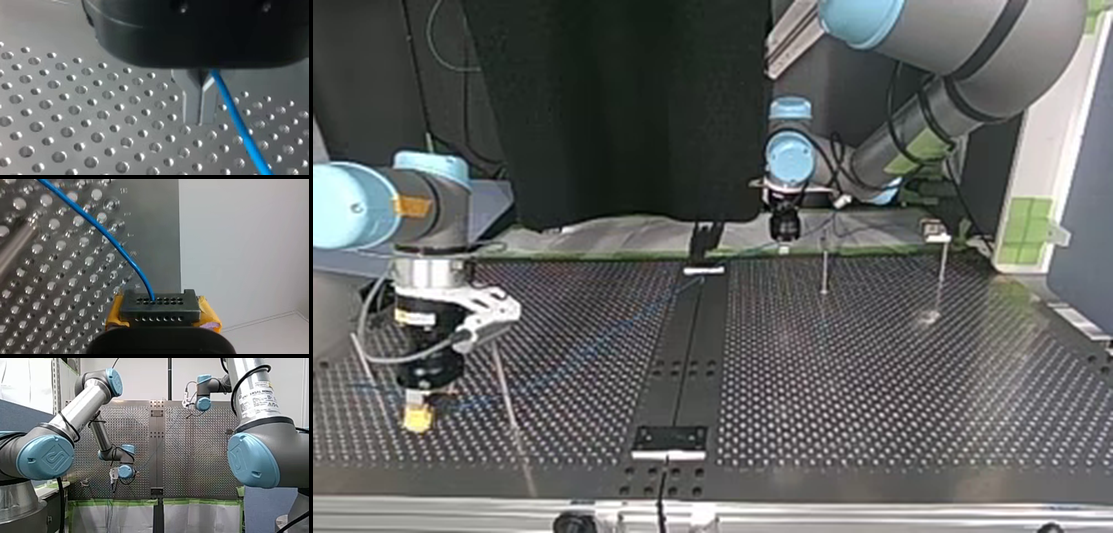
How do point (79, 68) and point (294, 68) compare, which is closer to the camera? Point (79, 68).
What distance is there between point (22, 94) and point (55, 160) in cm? Approximately 6.0 cm.
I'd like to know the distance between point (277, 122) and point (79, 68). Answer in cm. Approximately 16.2 cm.
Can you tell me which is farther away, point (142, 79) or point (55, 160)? Point (142, 79).
